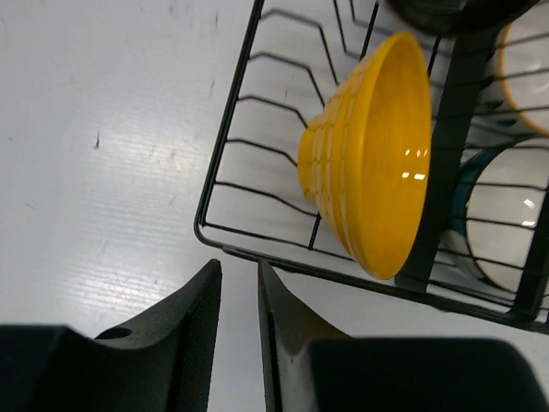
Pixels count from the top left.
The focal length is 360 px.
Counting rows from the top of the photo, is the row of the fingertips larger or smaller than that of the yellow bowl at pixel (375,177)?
The row number is larger for the fingertips.
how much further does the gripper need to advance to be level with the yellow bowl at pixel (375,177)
The yellow bowl at pixel (375,177): 7.6 centimetres.
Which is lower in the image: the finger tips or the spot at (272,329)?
In the image, the spot at (272,329) appears lower than the finger tips.
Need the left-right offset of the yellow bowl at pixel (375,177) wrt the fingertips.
Should be 7.8 centimetres right.
